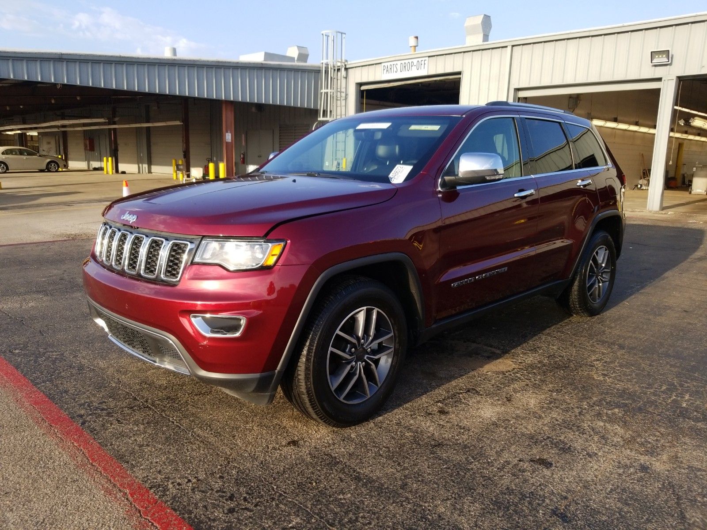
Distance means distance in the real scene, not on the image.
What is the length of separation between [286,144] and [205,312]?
82.5 ft

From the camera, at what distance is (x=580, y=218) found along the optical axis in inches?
190

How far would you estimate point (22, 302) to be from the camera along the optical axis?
546cm

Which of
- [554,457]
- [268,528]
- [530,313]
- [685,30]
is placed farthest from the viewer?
[685,30]

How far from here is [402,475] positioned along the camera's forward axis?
270cm

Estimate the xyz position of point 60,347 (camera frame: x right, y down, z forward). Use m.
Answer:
(-2.21, 0.62, 4.26)

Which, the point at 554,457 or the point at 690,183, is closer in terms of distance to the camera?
the point at 554,457

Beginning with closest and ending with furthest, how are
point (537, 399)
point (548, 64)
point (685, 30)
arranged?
point (537, 399) < point (685, 30) < point (548, 64)

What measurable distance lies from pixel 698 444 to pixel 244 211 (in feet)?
8.91

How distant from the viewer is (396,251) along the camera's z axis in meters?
3.16

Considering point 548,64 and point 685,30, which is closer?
point 685,30

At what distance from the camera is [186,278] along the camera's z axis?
271 centimetres

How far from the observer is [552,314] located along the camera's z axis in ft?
18.0

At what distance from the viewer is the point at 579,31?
14.7 meters

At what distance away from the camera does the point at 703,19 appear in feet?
42.0

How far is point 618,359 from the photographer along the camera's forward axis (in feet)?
14.1

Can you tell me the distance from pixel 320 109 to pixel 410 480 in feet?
67.3

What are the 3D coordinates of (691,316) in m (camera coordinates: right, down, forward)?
(3.28, 0.50, 5.47)

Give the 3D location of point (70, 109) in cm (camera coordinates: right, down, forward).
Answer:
(-1974, -1083, 3938)

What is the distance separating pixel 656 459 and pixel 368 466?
1472mm

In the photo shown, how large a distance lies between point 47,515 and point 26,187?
76.6 feet

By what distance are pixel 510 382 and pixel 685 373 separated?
1.33 meters

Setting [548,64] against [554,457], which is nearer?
[554,457]
